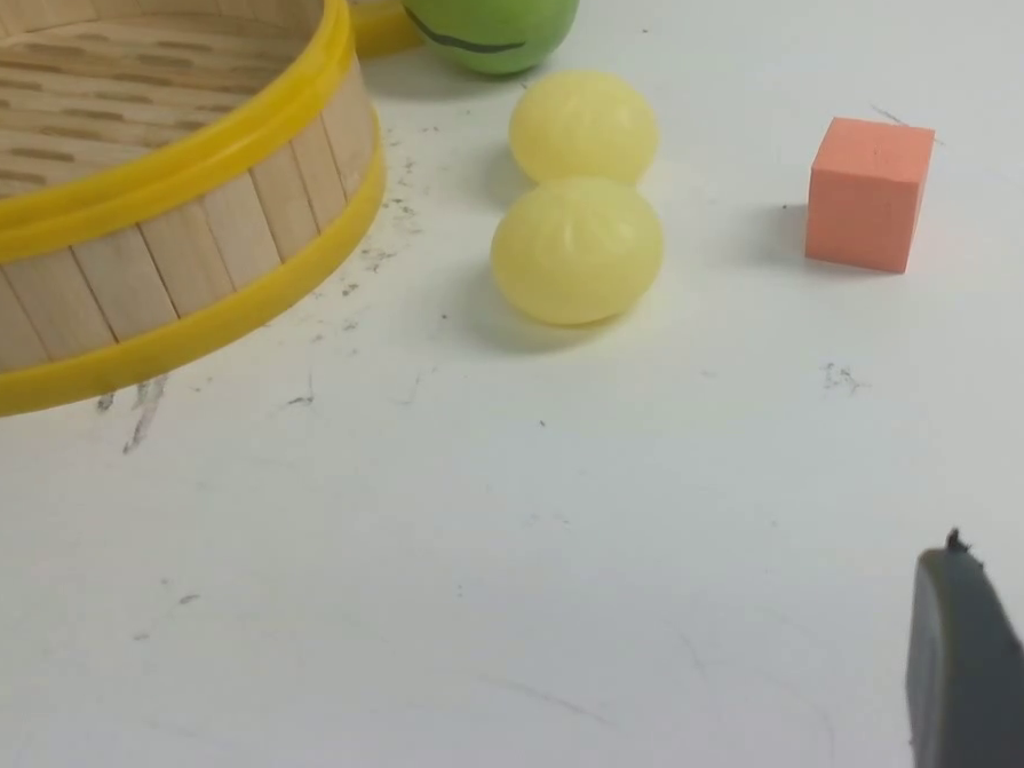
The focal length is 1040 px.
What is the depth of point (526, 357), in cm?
33.3
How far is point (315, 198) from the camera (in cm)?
34.9
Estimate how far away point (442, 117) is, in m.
0.444
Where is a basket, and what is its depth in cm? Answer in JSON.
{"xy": [144, 165], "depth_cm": 29.3}
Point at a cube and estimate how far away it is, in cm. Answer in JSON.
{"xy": [871, 165], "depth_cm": 33.6}
